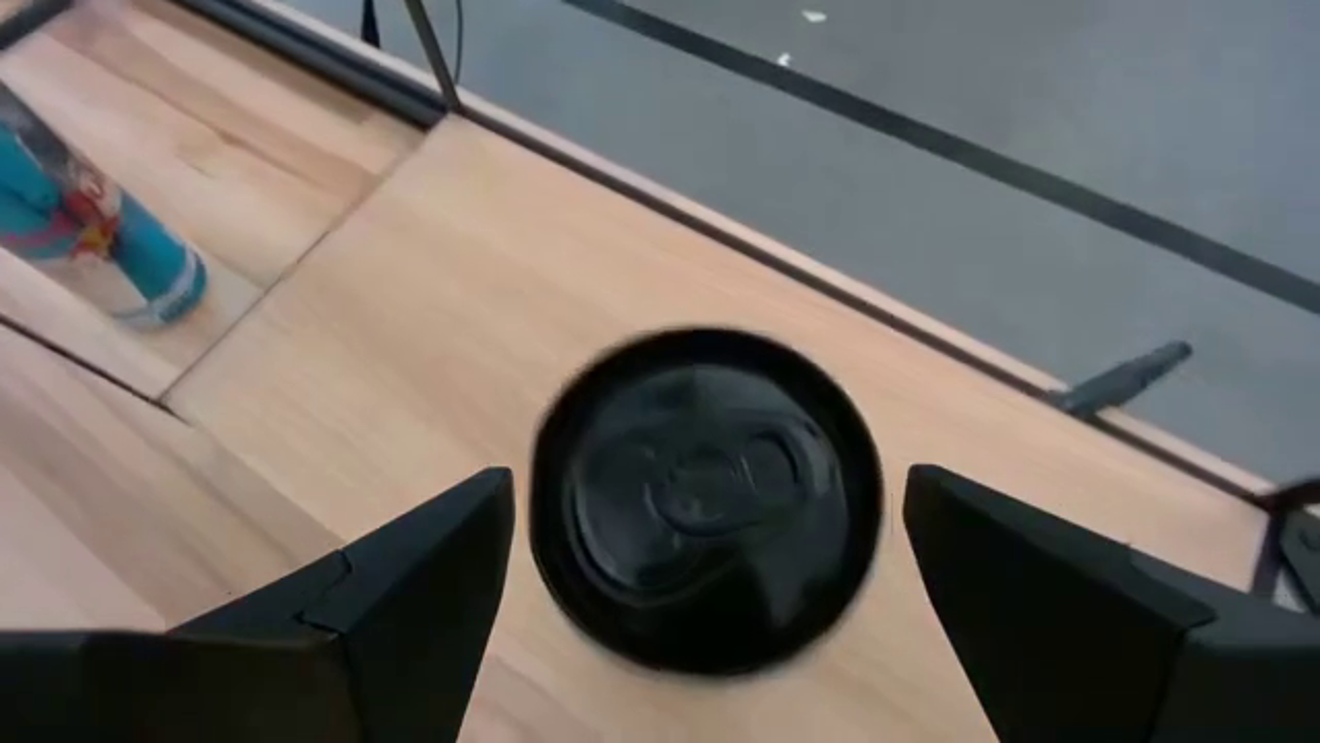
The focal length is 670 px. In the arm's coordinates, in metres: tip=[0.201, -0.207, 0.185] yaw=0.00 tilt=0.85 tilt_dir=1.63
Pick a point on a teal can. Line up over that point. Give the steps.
Teal can: pixel (85, 228)
Spot straight below the gripper: (714, 625)
Error right in the picture ~ -0.277 m
Error up in the picture ~ 0.165 m
Picture right, in the arm's axes = (cos(yaw), sin(yaw)) = (cos(0.00), sin(0.00)) = (1.000, 0.000)
Picture up, in the arm's axes = (-sin(yaw), cos(yaw)) = (0.000, 1.000)
Move = error right * picture right + error up * picture up = -0.277 * (1.000, 0.000) + 0.165 * (0.000, 1.000) = (-0.277, 0.165) m
Goal = tip + move = (0.201, -0.207) + (-0.277, 0.165) = (-0.076, -0.042) m
Distance to move = sqrt((-0.277)**2 + 0.165**2) = 0.322 m
Lined up to begin with (within 0.02 m)? 0.322 >= 0.02, so no
